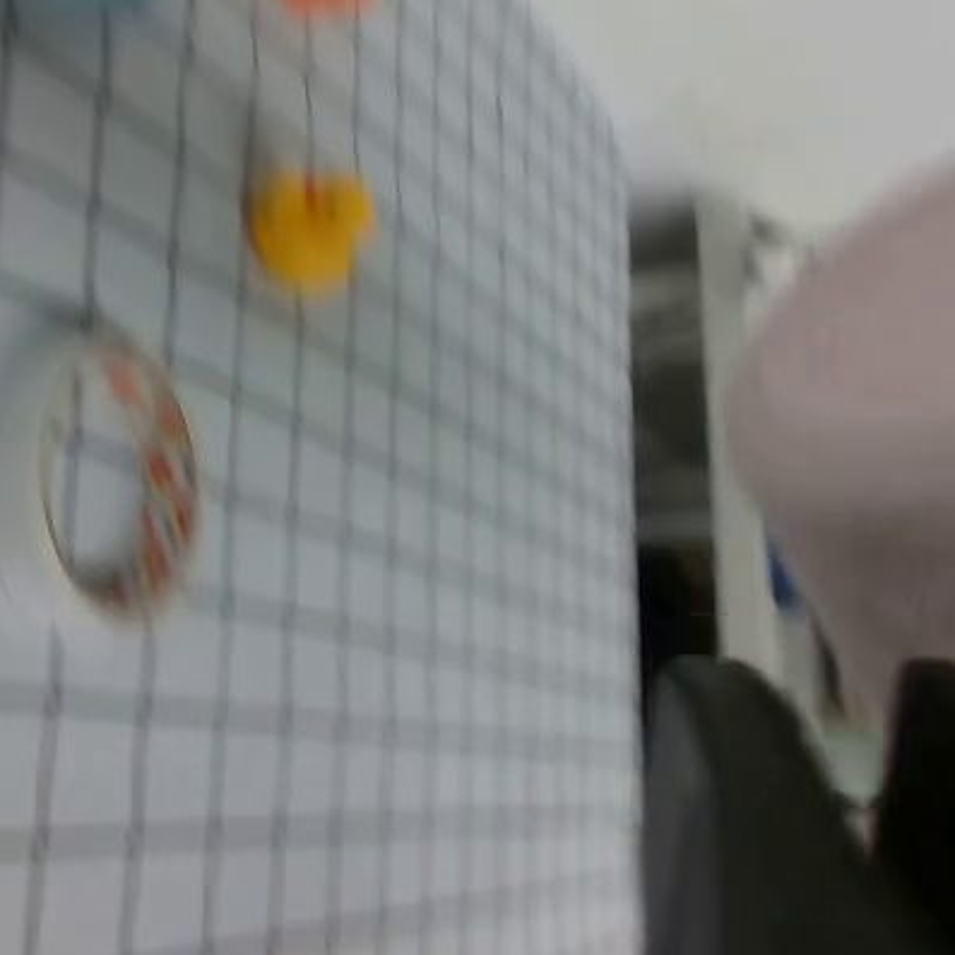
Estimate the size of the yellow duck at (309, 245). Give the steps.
Actual span ≈ 4.7 cm
Endpoints: (308, 294), (312, 174)
Apparent span = √((312 − 308)² + (294 − 174)²) = 120 px
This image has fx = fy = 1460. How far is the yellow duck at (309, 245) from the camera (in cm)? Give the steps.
Depth = focal length × actual span / apparent span = 1460 × 4.7 / 120 = 57.2 cm
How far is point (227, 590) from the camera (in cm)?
50.8
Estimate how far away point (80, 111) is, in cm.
46.2
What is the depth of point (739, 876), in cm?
8.3
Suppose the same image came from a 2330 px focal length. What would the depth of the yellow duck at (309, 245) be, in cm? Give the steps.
Depth = focal length × actual span / apparent span = 2330 × 4.7 / 120 = 91.3 cm
